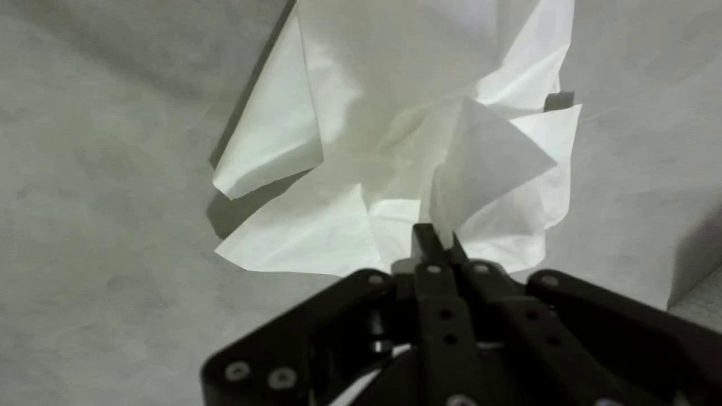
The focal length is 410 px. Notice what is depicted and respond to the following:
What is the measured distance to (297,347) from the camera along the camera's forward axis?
0.301 ft

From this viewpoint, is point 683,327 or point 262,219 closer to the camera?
point 683,327

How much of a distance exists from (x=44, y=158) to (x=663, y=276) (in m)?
0.441

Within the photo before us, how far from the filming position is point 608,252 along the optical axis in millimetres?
302

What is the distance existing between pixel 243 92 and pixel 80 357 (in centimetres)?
28.5

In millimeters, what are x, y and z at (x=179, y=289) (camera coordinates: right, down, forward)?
(-140, 67, 320)

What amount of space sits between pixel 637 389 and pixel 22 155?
33.3 cm

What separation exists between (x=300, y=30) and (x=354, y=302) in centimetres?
16.3

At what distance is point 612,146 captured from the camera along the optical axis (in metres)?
0.262

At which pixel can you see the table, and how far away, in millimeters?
[111,293], 322 millimeters

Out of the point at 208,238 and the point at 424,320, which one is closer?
the point at 424,320

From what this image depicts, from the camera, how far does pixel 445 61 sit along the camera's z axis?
0.212 metres

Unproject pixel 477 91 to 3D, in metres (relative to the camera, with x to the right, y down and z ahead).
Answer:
(0.059, -0.057, 0.212)

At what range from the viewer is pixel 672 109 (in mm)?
250

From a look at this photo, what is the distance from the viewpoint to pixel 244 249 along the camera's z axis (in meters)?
0.266

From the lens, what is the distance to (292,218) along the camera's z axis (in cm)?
25.3

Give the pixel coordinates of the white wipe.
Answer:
(500, 160)

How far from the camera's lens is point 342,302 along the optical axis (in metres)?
0.108

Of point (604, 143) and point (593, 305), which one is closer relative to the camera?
point (593, 305)
